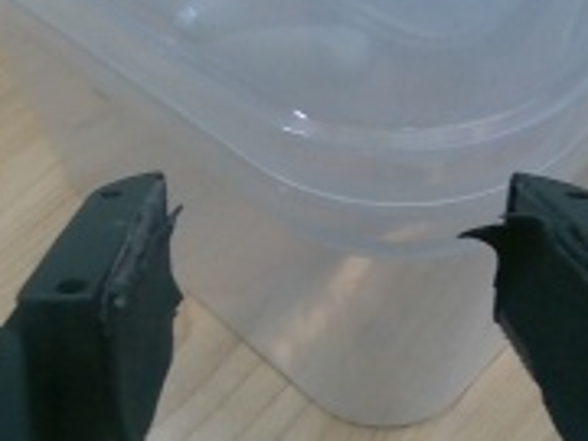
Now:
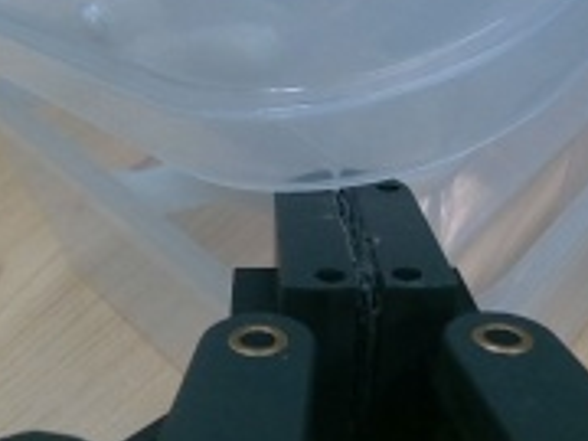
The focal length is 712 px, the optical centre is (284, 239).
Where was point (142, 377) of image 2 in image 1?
hidden
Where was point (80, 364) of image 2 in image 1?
hidden
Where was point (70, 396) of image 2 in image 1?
hidden
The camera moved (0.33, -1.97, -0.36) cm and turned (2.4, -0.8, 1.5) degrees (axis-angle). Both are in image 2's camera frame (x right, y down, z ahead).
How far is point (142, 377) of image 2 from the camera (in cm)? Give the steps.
In image 1: hidden, so can't triangulate
Depth ≈ 23.5 cm
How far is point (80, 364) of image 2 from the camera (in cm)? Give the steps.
In image 1: hidden, so can't triangulate
Depth ≈ 24.1 cm
